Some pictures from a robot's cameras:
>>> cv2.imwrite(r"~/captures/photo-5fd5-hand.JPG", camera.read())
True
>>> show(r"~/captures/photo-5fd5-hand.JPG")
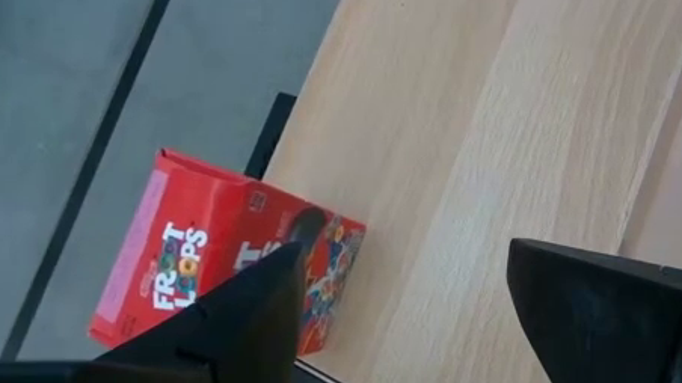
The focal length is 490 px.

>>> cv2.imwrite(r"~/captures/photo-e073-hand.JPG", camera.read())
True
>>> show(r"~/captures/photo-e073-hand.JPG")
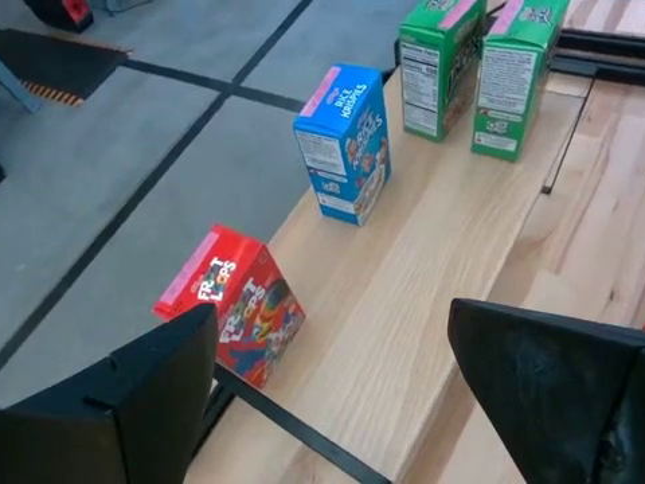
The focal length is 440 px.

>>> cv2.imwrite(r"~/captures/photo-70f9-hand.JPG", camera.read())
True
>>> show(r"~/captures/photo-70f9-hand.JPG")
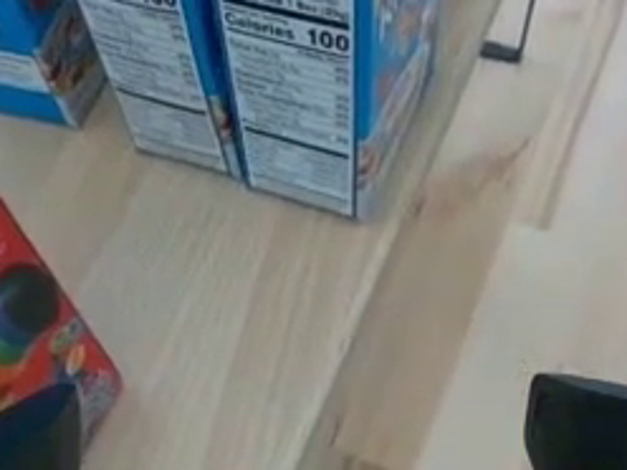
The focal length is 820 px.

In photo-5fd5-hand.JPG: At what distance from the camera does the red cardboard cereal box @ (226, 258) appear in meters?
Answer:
0.167 m
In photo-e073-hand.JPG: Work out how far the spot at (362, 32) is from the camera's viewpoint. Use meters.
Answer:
2.233 m
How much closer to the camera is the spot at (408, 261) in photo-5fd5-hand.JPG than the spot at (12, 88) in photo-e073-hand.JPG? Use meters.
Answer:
2.095 m
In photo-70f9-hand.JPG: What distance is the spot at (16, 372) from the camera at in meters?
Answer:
0.186 m
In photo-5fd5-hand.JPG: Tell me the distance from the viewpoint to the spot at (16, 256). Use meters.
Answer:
1.789 m
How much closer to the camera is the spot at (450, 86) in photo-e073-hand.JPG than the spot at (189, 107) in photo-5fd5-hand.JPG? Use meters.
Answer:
1.236 m
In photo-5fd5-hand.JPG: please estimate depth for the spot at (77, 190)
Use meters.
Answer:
1.743 m
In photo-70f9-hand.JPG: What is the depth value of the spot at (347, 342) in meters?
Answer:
0.254 m
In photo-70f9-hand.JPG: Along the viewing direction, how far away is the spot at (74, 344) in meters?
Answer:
0.210 m
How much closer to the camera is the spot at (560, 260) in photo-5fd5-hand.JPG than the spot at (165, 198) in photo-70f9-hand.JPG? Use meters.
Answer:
0.196 m
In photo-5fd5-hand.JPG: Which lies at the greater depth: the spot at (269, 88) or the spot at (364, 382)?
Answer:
the spot at (269, 88)
